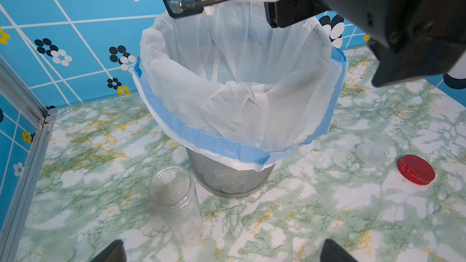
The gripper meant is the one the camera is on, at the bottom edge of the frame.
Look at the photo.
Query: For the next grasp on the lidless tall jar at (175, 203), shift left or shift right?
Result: left
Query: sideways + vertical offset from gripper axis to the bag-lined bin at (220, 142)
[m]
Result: 0.002 m right / 0.027 m down
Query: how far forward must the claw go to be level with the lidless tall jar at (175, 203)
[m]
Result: 0.107 m
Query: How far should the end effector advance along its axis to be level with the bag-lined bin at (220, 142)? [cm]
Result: 15.2 cm
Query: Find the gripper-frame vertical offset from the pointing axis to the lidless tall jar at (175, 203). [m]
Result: 0.077 m down
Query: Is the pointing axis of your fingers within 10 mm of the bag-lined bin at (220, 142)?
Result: nope
